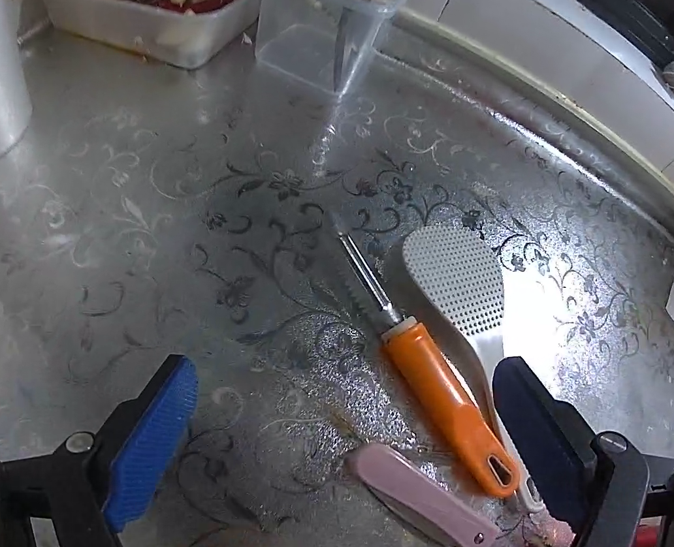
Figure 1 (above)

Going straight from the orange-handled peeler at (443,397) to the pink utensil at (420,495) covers 2.1 inches.
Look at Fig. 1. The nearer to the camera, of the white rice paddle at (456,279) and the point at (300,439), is the point at (300,439).
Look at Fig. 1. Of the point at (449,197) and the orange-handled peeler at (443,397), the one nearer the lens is the orange-handled peeler at (443,397).
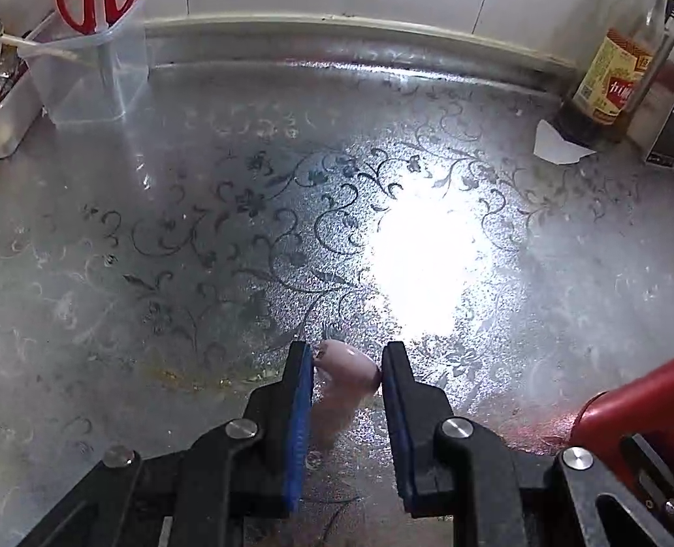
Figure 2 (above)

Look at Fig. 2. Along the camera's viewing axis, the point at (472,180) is 11.9 inches out.
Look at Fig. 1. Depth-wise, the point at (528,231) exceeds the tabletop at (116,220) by 3.4 inches.
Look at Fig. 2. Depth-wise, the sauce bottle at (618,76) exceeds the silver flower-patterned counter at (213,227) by 1.5 inches.
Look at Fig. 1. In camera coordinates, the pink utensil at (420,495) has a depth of 6.9 inches.
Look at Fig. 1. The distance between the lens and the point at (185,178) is 8.7 inches.
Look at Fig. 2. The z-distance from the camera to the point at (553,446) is 7.8 inches.
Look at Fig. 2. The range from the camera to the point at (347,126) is 12.4 inches.
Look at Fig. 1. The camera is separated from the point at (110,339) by 6.8 inches.
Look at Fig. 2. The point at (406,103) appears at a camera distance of 13.6 inches.
